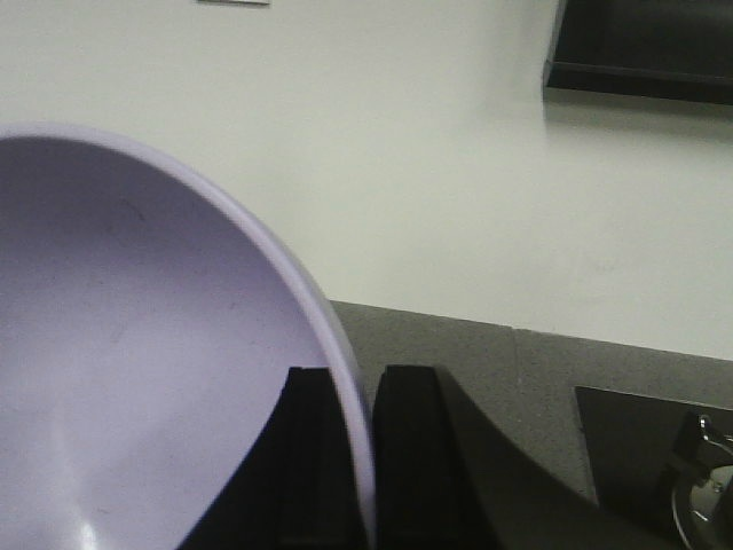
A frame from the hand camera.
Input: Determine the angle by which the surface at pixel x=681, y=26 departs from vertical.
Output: about 1 deg
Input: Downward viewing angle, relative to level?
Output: about 28 deg
